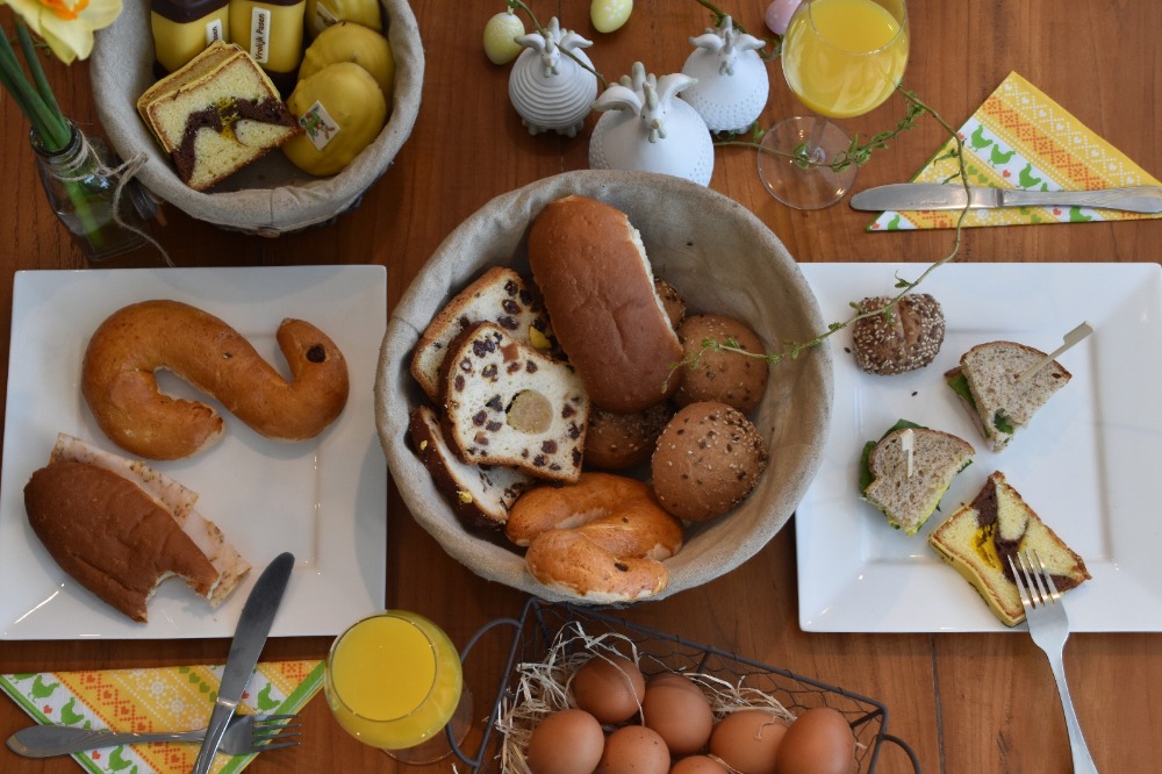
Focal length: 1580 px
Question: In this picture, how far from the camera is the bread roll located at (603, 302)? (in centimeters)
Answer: I'd say 99.0 centimeters.

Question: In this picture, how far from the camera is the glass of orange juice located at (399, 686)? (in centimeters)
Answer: I'd say 95.2 centimeters.

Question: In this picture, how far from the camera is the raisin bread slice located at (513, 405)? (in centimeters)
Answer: I'd say 100.9 centimeters.

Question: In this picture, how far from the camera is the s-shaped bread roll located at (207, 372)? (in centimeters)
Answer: I'd say 104.1 centimeters.

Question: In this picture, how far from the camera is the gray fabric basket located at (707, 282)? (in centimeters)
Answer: I'd say 104.4 centimeters.

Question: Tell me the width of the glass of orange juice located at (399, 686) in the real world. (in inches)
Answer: roughly 3.2 inches

